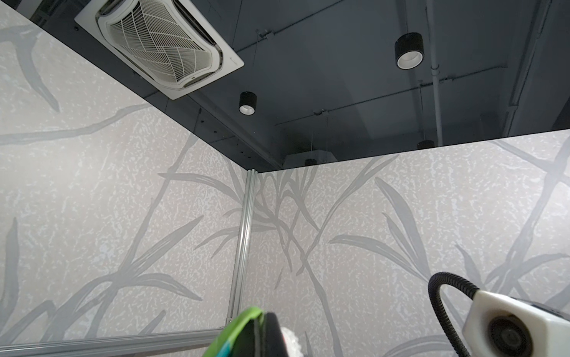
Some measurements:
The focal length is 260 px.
Pixel (x=11, y=308) sits 414 mm from the camera.
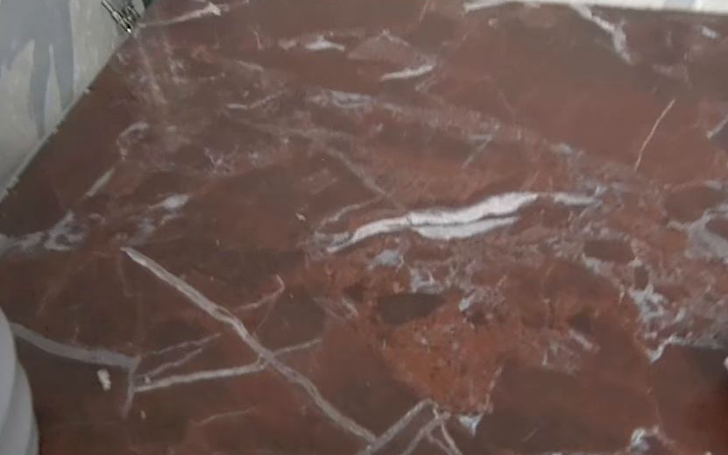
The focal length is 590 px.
Pixel (x=89, y=285) sits 251 mm from the camera.
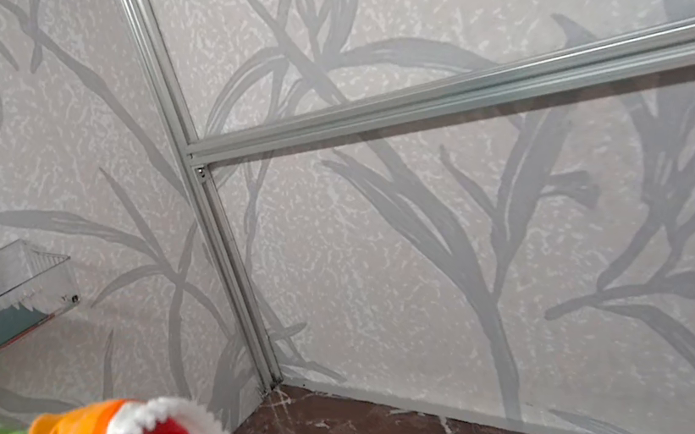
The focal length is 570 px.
Pixel (x=458, y=83) sits 634 mm from the camera.
